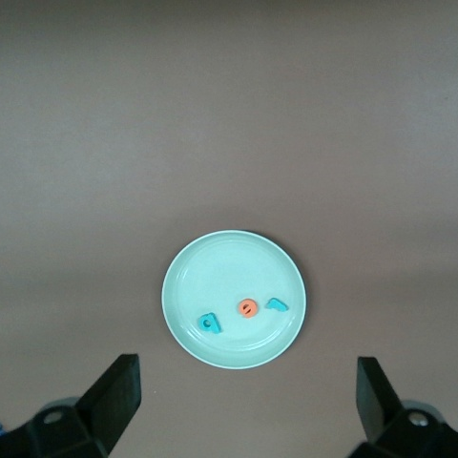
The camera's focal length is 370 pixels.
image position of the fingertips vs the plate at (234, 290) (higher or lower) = lower
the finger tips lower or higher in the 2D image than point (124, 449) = higher
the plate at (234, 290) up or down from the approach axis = down
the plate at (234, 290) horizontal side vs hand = left
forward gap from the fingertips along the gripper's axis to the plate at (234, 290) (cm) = 35
